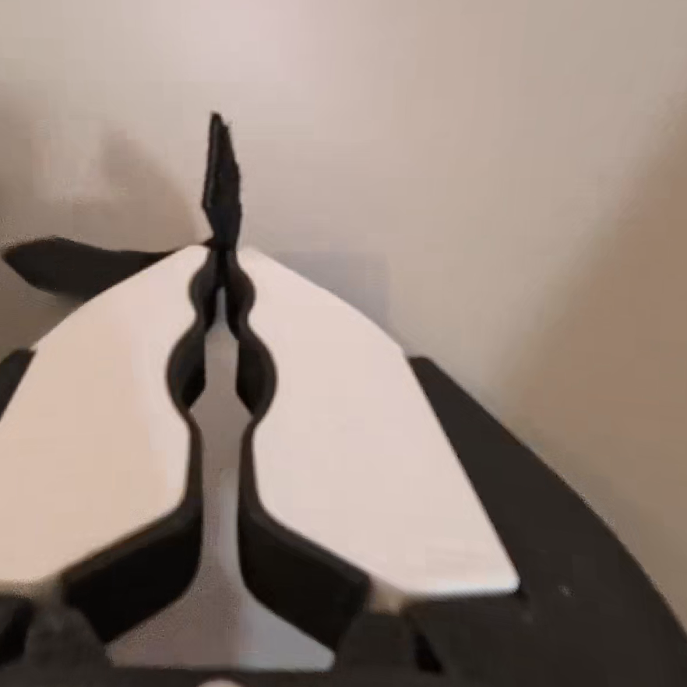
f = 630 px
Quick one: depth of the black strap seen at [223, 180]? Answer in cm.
13.3
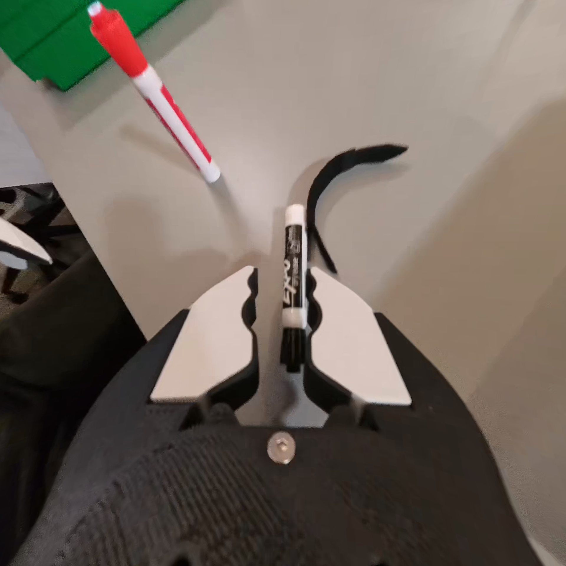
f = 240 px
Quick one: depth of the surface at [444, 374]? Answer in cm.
14.3
